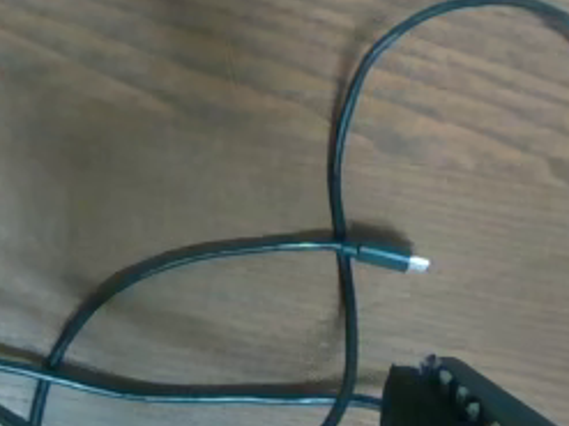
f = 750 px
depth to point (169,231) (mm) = 298
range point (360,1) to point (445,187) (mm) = 91
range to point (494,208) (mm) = 340
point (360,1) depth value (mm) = 341
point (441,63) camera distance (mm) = 347
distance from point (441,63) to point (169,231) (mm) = 146
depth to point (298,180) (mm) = 317
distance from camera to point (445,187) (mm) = 335
